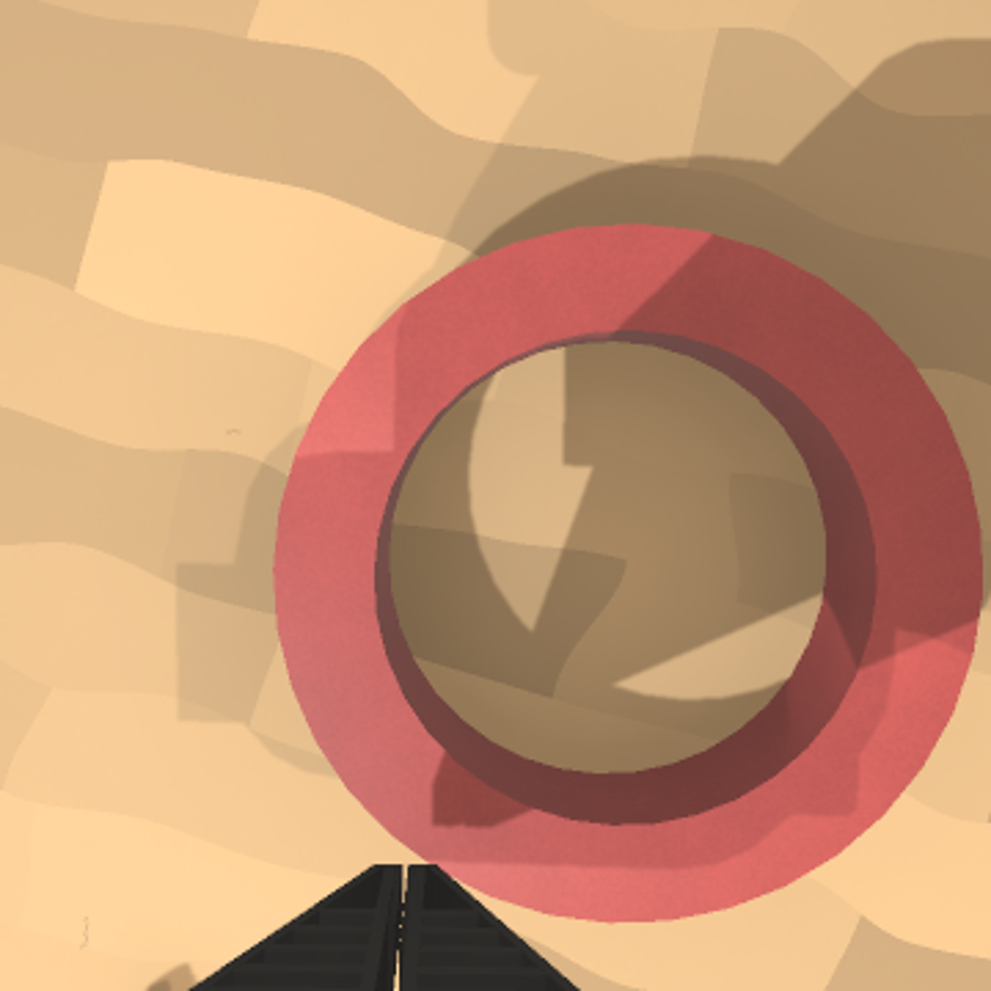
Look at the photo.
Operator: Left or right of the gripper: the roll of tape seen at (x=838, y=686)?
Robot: Right
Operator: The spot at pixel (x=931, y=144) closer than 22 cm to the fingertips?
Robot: Yep
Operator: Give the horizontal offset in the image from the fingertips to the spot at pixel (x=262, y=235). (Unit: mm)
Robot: 26 mm left
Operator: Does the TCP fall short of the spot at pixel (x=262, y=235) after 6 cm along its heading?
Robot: Nope
